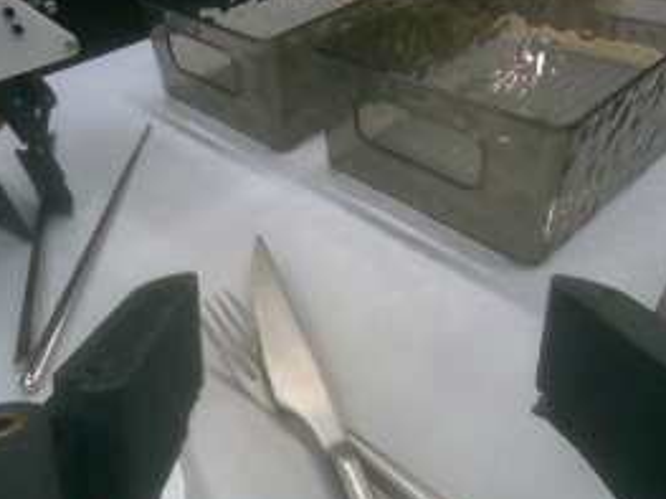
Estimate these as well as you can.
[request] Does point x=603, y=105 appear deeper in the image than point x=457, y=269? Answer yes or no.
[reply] no
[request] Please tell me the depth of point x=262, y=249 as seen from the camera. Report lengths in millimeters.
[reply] about 269 mm
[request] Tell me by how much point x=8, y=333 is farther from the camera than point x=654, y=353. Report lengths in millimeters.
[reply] about 188 mm
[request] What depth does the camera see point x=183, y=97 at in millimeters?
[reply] about 428 mm
